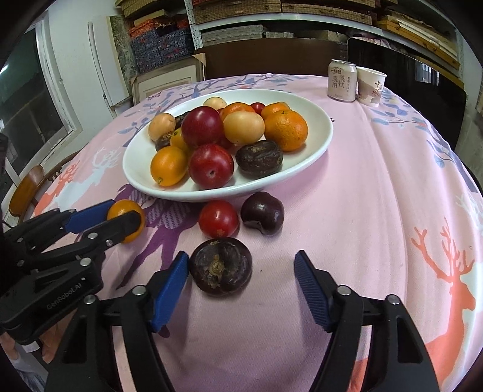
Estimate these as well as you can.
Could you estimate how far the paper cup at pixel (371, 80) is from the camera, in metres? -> 0.247
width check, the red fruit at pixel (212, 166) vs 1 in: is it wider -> Yep.
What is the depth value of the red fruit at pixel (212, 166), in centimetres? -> 14.3
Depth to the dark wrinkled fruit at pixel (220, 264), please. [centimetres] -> 10.9
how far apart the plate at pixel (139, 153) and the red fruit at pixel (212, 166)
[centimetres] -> 13.7
